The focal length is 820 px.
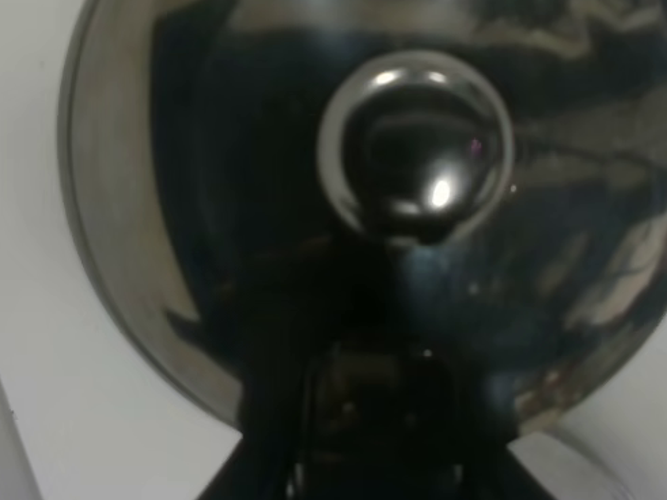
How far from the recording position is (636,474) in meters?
0.241

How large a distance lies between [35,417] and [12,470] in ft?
0.121

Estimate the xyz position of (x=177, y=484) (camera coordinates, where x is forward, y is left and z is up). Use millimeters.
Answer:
(345, 64, -96)

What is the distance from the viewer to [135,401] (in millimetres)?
342

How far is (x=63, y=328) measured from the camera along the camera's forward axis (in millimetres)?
352

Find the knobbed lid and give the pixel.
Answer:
(417, 163)

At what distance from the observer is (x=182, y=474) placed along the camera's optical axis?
341 mm

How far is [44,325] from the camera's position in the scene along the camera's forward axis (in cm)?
35.7

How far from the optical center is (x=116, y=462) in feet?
1.181

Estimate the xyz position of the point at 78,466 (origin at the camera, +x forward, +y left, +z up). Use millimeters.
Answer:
(371, 113, -95)

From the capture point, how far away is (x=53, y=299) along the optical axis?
13.78 inches

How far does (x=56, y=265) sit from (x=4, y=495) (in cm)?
11.9

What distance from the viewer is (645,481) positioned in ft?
0.788
